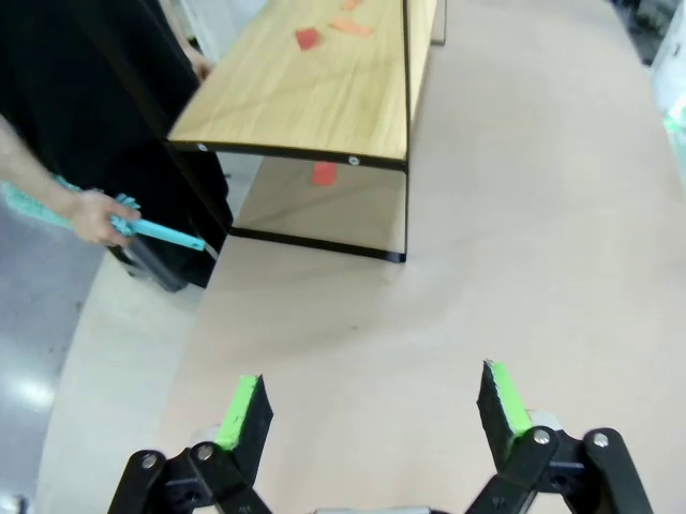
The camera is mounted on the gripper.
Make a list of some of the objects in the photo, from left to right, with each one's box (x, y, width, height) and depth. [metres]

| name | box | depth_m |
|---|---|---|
| wooden shelf | [169, 0, 267, 161] | 0.311 |
| red paper piece | [296, 28, 23, 23] | 0.338 |
| red paper piece | [311, 162, 26, 24] | 0.465 |
| orange paper piece | [329, 17, 44, 19] | 0.345 |

